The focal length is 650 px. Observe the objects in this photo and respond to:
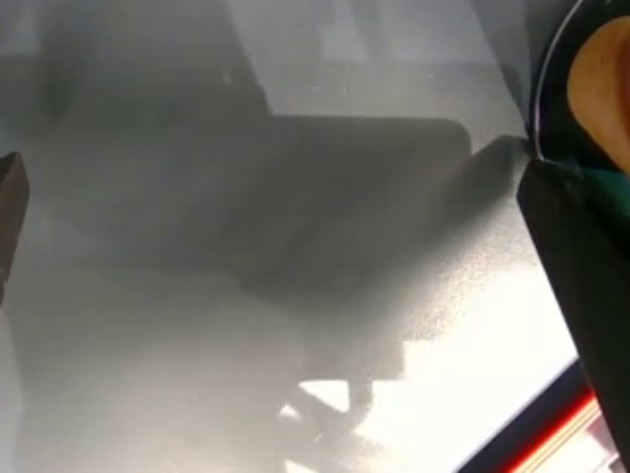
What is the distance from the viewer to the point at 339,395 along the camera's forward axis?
0.14 metres

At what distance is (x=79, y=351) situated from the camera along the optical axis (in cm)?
13.3

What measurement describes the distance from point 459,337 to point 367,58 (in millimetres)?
64

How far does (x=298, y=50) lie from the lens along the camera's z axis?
0.12 metres

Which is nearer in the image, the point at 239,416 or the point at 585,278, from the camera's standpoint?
the point at 585,278

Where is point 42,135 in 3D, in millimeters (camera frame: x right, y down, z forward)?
(-55, -21, 124)

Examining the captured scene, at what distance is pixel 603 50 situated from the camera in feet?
0.38

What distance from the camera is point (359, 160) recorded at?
13.2cm

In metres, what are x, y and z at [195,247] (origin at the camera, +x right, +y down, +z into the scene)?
(-0.025, 0.002, 0.131)

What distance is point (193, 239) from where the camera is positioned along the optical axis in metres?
0.13

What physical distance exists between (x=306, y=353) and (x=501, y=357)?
0.04 m

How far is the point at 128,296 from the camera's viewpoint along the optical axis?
0.13m

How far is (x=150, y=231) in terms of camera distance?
0.426 ft

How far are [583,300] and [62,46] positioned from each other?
105mm

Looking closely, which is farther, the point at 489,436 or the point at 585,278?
the point at 489,436

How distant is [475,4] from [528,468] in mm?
103

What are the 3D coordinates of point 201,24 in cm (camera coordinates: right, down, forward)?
(-2.2, -4.1, 12.3)

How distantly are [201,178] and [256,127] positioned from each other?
15 mm

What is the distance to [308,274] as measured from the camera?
135mm

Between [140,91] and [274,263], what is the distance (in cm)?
4.4

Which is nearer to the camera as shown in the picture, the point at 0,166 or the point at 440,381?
the point at 0,166
